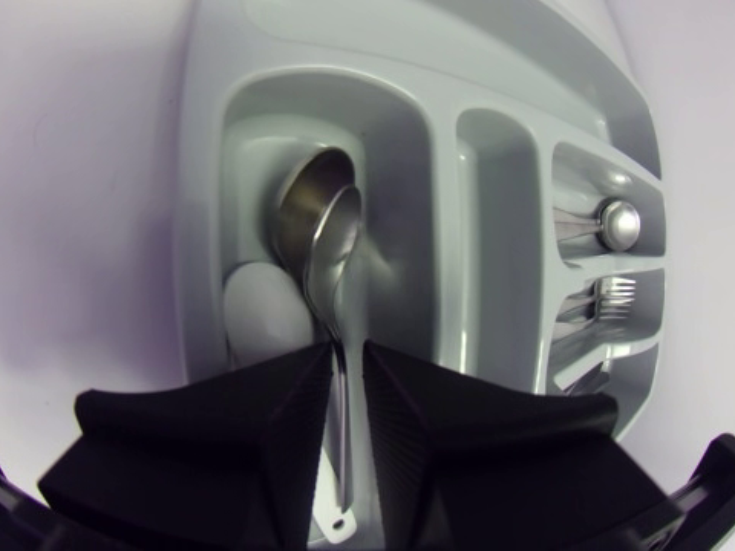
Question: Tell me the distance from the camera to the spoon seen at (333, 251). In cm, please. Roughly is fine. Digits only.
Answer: 10

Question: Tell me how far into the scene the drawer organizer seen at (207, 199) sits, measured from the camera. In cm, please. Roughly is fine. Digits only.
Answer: 7

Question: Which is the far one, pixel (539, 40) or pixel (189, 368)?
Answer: pixel (539, 40)

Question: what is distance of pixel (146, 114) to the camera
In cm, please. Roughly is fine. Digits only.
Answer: 9

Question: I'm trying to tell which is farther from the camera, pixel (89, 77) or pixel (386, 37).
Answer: pixel (386, 37)

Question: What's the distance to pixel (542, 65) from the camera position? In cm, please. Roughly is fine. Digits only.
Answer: 18

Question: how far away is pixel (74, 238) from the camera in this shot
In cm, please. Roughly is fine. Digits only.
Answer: 8

